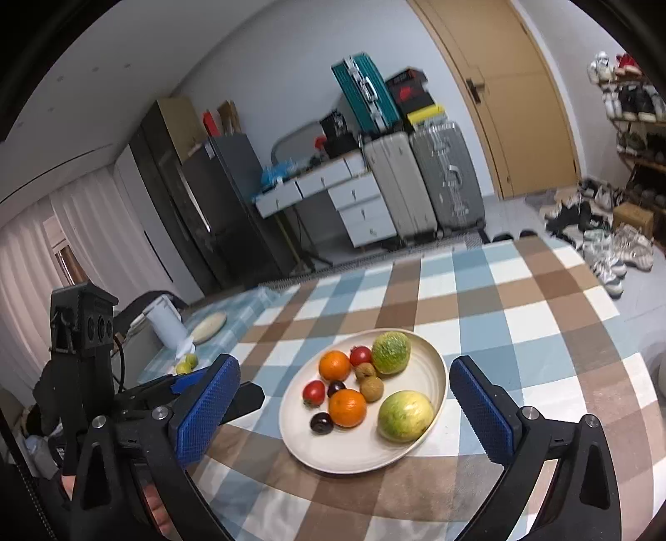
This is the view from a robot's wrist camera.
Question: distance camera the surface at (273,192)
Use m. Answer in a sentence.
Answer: The surface at (273,192) appears at a camera distance of 1.80 m.

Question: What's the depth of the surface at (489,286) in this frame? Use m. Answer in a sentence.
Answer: The distance from the camera to the surface at (489,286) comes out to 0.35 m.

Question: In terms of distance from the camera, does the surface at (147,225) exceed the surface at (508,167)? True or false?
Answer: true

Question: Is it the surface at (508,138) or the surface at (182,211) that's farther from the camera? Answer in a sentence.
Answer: Of the surface at (508,138) and the surface at (182,211), the one farther from the camera is the surface at (182,211).

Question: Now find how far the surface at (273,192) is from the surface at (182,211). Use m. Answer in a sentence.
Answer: The real-world distance between the surface at (182,211) and the surface at (273,192) is approximately 1.26 m.

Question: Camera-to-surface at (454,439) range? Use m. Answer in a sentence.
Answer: Seen from the camera, the surface at (454,439) lies at a depth of 0.19 m.

